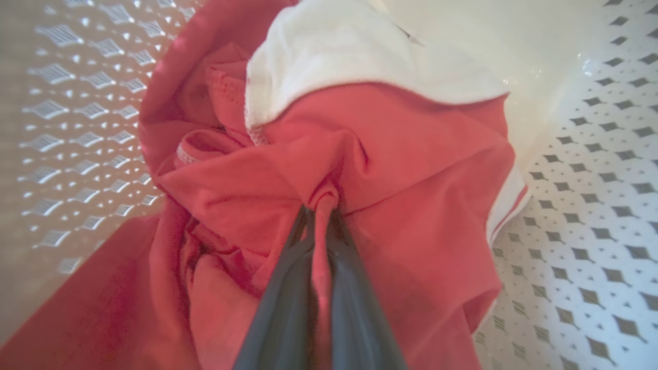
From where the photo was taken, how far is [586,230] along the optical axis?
0.389ft

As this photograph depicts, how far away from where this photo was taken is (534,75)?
0.151m

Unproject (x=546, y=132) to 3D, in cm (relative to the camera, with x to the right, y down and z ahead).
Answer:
(14.0, -2.9, 15.6)

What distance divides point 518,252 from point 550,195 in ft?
0.125

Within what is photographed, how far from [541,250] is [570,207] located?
0.091 ft

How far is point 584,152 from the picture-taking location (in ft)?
0.443

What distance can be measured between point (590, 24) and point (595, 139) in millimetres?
60

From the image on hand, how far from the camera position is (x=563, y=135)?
148 millimetres

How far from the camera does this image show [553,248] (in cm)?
12.8

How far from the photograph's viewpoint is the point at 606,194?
0.117 m

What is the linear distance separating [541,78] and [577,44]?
24mm

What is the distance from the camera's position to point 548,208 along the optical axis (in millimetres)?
140

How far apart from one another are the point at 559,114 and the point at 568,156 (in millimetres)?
28

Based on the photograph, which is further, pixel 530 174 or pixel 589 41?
pixel 530 174

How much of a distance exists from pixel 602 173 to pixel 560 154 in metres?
0.026

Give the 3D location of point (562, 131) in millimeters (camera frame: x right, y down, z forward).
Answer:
(144, -29, 149)

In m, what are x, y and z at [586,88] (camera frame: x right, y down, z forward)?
(0.149, -0.052, 0.138)

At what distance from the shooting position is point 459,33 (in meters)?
0.154

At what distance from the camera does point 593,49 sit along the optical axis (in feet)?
0.414
